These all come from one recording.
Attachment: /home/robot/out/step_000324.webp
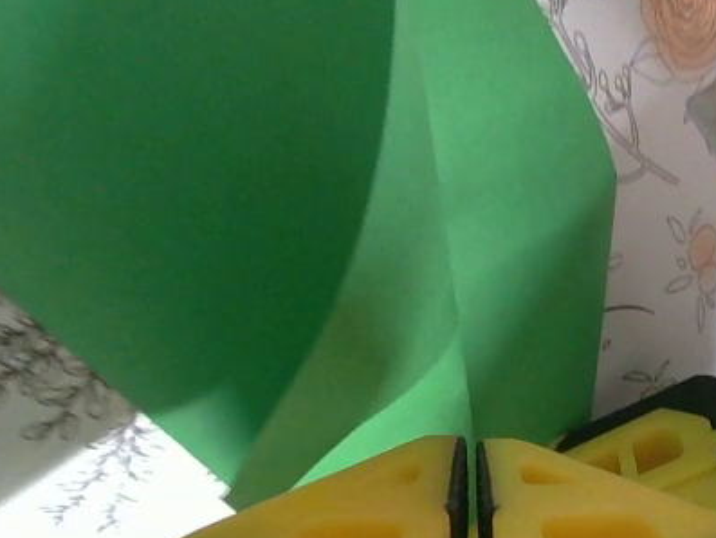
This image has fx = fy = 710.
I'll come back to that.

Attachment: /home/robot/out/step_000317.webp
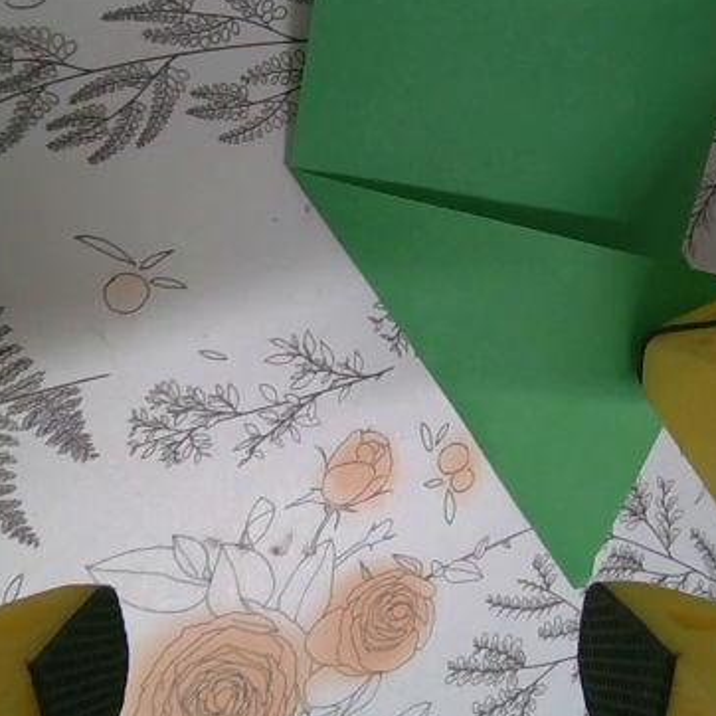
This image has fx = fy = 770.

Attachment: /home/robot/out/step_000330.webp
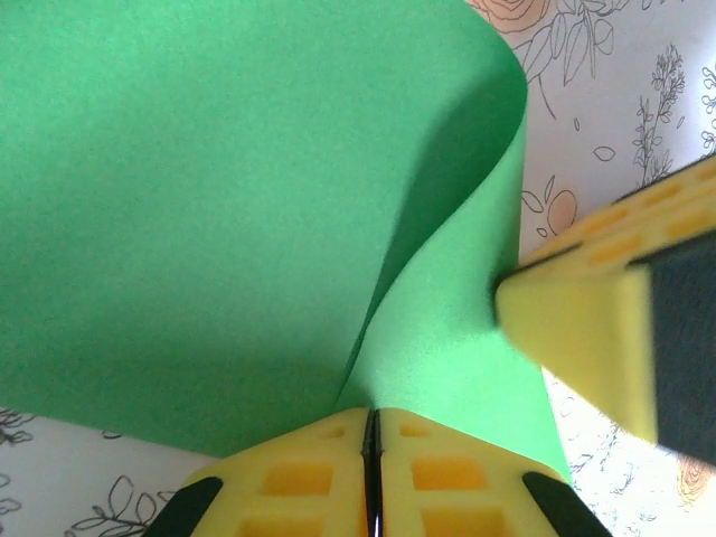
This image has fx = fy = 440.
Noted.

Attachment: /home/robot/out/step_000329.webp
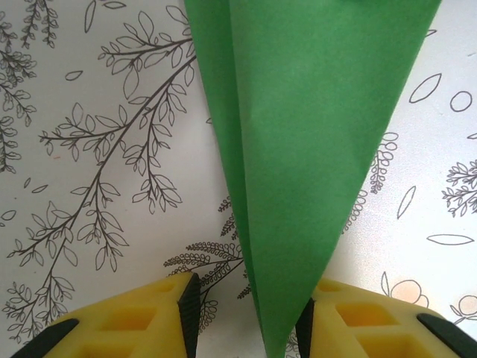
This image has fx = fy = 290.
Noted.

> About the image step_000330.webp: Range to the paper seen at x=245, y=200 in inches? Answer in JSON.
{"estimate_in": 3.0}
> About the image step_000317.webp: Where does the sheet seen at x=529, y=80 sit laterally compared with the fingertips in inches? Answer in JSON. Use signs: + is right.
{"right_in": 1.5}
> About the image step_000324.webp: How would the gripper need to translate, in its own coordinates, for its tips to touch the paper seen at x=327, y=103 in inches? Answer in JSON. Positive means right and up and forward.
{"right_in": -0.9, "up_in": 1.5, "forward_in": 1.5}
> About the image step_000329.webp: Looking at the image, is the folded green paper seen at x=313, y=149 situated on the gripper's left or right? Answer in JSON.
{"estimate": "right"}
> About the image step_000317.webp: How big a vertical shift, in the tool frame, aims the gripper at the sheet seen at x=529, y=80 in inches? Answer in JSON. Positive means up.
{"up_in": 1.9}
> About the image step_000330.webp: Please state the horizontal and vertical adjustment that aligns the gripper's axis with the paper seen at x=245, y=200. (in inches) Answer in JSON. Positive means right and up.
{"right_in": -0.9, "up_in": 1.9}
